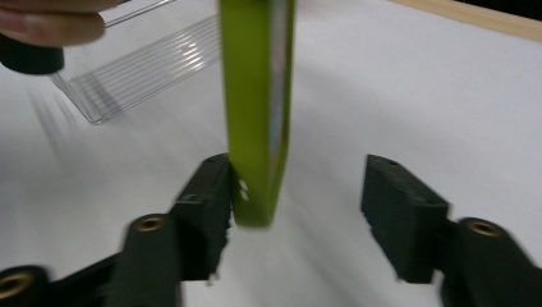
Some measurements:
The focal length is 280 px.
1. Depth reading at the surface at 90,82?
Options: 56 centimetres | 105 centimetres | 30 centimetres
30 centimetres
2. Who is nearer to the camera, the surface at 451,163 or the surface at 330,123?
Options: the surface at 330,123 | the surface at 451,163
the surface at 451,163
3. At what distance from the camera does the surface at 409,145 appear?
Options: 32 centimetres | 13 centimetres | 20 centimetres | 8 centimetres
20 centimetres
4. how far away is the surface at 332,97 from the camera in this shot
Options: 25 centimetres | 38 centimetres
25 centimetres
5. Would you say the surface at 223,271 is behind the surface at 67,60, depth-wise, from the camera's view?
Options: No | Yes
No
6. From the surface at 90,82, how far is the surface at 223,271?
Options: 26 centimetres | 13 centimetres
26 centimetres
